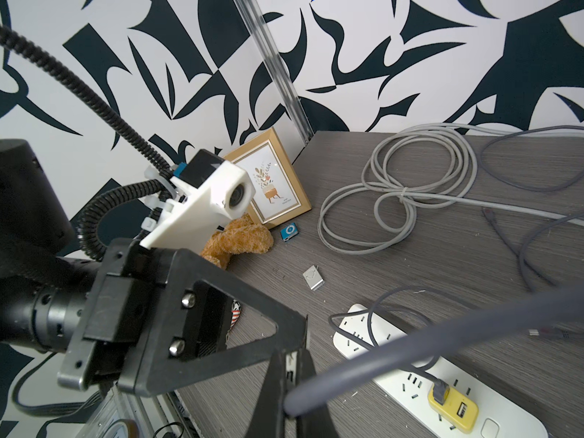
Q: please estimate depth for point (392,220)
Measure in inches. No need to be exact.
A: About 18 inches.
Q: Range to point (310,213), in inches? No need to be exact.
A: Point (310,213) sits about 23 inches away.
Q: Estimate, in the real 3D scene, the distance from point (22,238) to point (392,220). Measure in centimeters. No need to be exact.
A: Approximately 47 centimeters.
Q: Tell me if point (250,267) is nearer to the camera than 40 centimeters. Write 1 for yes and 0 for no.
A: 0
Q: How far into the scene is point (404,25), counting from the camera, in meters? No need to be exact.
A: Point (404,25) sits about 0.45 meters away.
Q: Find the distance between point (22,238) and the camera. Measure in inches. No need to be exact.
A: Looks like 5 inches.
